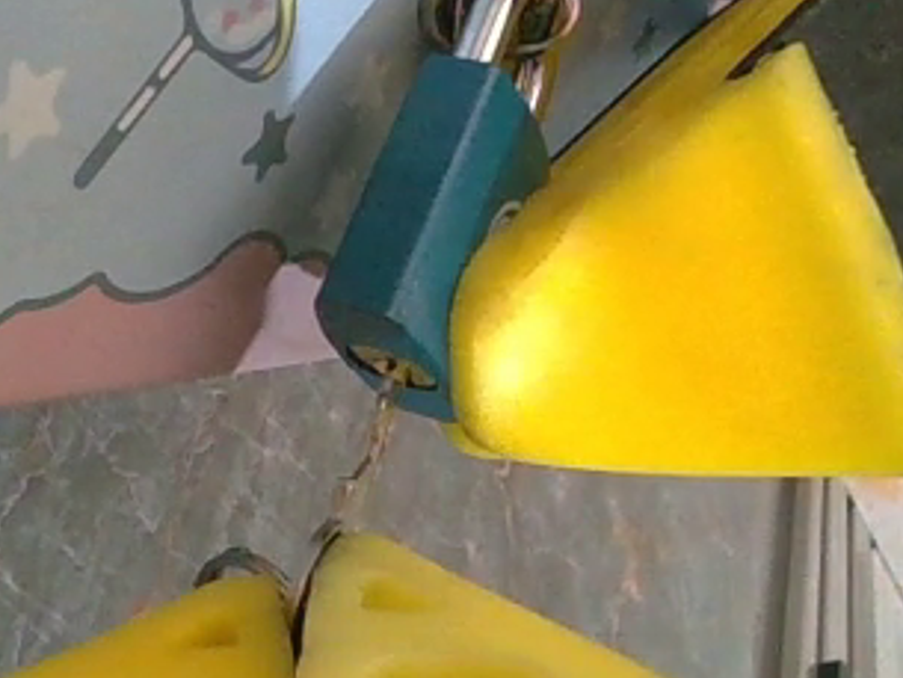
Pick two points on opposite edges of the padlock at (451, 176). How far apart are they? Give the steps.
Actual size ≈ 1.3 cm
Opposite edges: (383, 150), (519, 202)
Apparent size = √((519 - 383)² + (202 - 150)²) = 146 px
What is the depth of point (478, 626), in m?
0.077
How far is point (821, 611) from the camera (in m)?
0.547
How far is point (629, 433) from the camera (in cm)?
9.2
